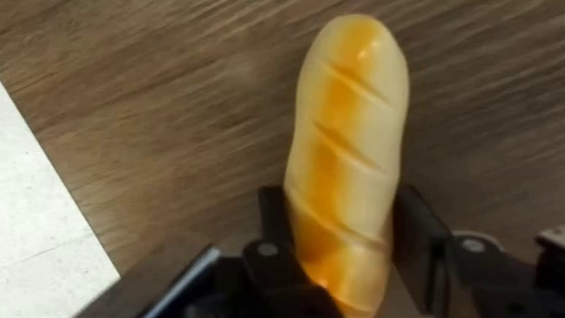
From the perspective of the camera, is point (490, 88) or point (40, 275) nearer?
point (490, 88)

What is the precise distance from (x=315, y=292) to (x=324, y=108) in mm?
65

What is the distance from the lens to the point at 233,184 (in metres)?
0.196

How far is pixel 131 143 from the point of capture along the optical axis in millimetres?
193

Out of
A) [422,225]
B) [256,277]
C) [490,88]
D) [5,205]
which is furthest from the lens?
[5,205]

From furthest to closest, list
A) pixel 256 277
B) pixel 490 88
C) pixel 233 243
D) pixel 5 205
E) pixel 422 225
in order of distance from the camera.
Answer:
pixel 5 205 → pixel 233 243 → pixel 490 88 → pixel 422 225 → pixel 256 277

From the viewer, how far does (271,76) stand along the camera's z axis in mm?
182

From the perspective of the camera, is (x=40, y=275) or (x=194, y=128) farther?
(x=40, y=275)

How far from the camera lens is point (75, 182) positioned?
20.0 centimetres

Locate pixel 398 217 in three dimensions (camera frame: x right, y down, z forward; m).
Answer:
(0.034, 0.017, 0.168)

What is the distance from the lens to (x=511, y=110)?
181 millimetres

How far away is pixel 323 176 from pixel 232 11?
0.204ft

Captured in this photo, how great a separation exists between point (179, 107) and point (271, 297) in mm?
102

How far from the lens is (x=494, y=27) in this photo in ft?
0.568

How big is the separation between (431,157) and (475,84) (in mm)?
27

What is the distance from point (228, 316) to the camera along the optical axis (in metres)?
0.119

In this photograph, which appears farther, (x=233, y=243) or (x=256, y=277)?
(x=233, y=243)

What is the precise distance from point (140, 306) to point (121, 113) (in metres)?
0.101

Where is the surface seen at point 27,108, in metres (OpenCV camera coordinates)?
(-0.089, -0.018, 0.191)

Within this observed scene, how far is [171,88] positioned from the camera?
0.608 feet

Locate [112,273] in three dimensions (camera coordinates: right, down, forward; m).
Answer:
(-0.324, 0.219, 1.048)

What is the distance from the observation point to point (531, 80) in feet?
0.584

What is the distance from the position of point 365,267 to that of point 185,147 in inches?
3.01
